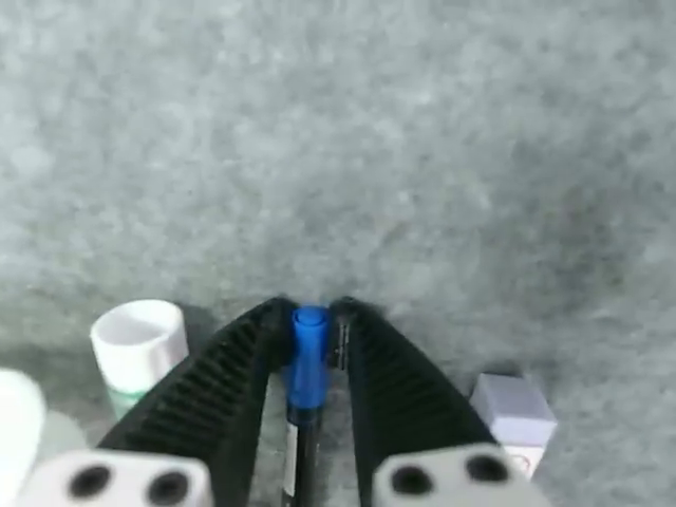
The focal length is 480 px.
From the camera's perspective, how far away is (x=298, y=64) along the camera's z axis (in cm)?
8.9

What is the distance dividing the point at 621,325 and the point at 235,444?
0.09 meters

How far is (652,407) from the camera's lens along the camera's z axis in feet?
0.41

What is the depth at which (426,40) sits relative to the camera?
88mm

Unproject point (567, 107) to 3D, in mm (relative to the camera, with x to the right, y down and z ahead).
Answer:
(45, -27, 92)

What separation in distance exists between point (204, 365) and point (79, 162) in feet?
0.16

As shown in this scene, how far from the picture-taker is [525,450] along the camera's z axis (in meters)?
0.12

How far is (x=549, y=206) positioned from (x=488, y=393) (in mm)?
49

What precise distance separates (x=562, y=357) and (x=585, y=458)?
0.131 ft

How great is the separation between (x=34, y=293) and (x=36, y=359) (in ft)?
0.07

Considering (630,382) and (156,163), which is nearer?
(156,163)

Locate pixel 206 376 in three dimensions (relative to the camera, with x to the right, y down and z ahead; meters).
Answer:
(-0.025, 0.026, 0.098)

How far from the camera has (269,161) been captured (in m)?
0.10

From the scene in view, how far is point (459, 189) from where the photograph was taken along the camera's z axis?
0.329 ft

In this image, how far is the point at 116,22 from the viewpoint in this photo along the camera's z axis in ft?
0.29

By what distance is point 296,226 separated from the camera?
0.345 feet

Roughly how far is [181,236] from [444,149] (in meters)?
0.06

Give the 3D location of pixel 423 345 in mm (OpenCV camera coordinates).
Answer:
(23, 25, 122)

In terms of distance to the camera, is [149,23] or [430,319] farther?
[430,319]

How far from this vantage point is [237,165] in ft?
0.32

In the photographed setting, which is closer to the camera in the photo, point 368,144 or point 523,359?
point 368,144
